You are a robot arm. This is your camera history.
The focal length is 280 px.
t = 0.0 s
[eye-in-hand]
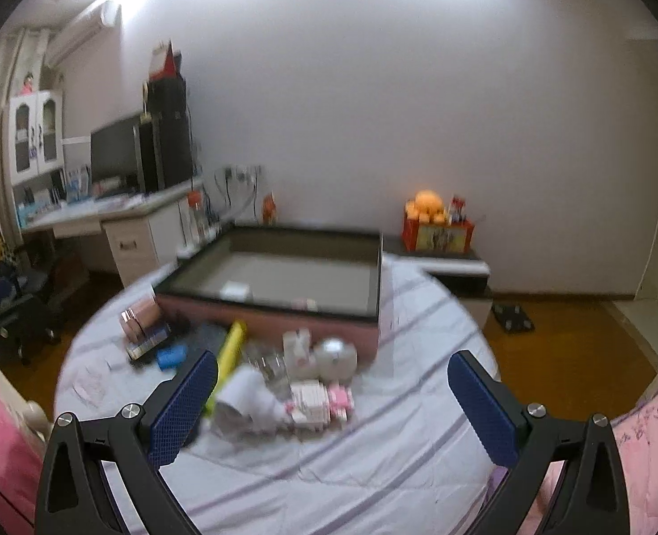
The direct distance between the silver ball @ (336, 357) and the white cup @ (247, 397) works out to 3in.
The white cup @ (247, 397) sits 7in from the camera.
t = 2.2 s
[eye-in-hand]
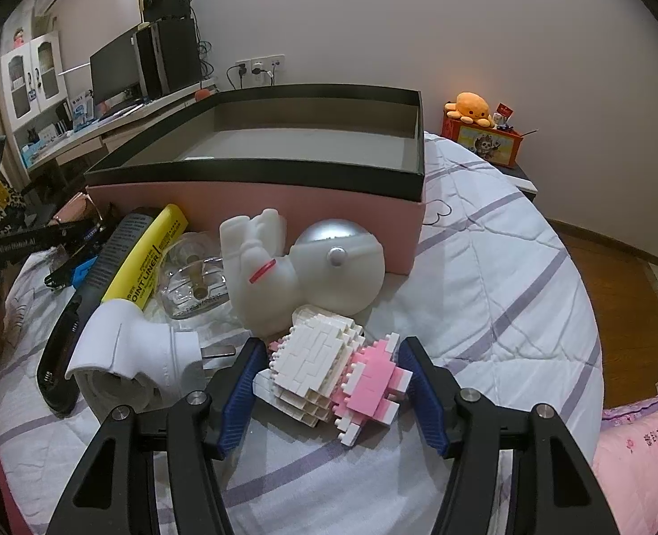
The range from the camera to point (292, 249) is 4in.
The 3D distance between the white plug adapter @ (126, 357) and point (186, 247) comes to 3in.
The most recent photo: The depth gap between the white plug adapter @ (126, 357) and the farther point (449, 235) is 4in.
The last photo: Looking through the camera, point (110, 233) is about 7in away.
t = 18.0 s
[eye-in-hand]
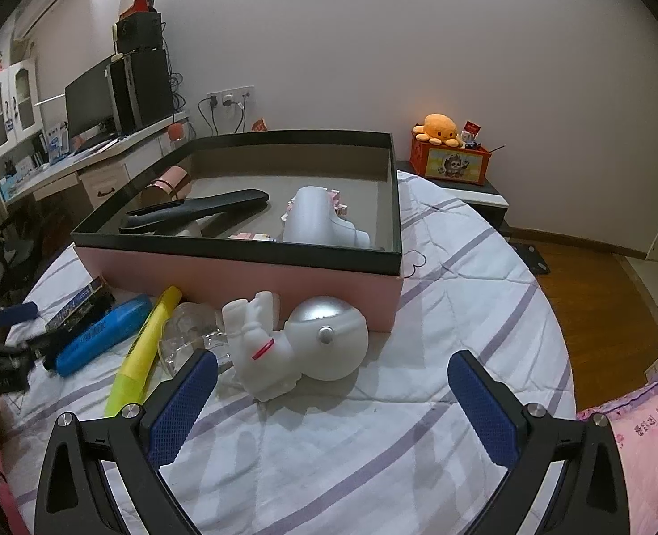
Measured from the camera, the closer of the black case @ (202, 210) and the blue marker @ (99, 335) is the blue marker.
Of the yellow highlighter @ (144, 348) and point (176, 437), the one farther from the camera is the yellow highlighter @ (144, 348).
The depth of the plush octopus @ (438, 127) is 36in.
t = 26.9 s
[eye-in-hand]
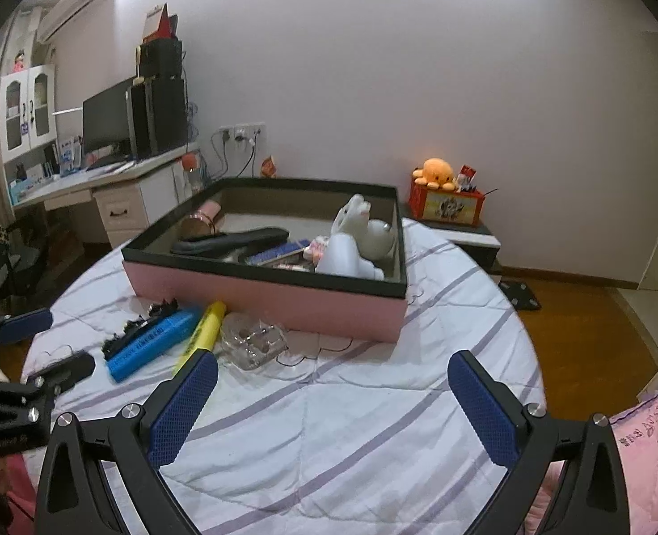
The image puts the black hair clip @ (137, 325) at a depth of 8in.
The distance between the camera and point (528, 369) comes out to 7in.
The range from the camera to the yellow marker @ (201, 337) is 8in.
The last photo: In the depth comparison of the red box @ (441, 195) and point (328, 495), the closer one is point (328, 495).
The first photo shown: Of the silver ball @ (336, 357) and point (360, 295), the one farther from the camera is point (360, 295).
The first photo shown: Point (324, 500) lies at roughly 6in from the camera.
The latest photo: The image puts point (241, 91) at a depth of 43in.
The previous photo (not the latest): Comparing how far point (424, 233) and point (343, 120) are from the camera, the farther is point (343, 120).
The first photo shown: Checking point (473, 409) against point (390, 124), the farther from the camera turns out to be point (390, 124).
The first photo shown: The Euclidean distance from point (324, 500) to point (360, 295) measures 11in.
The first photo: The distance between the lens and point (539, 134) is 43in.
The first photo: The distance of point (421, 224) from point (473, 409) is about 47in.
